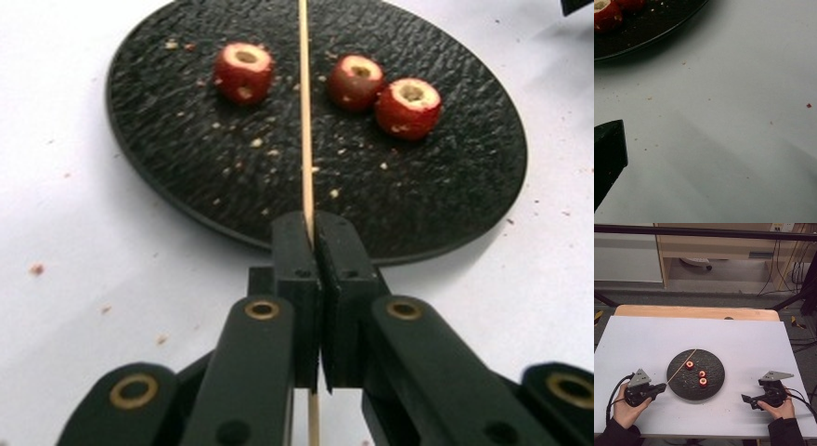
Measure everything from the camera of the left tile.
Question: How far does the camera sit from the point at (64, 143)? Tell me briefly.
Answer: Somewhere near 18.3 centimeters.

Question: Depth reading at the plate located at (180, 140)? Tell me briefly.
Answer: Depth: 17.6 centimeters.

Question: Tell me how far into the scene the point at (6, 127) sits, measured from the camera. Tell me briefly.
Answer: 18.3 centimeters from the camera.

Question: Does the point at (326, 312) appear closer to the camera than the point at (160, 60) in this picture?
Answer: Yes

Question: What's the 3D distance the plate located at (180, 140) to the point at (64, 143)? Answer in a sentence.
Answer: I'd say 5.9 centimeters.

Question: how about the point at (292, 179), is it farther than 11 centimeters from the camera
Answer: Yes

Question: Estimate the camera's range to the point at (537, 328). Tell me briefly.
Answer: 17.2 centimeters from the camera.

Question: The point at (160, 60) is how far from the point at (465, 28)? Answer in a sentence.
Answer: They're about 23.4 centimeters apart.

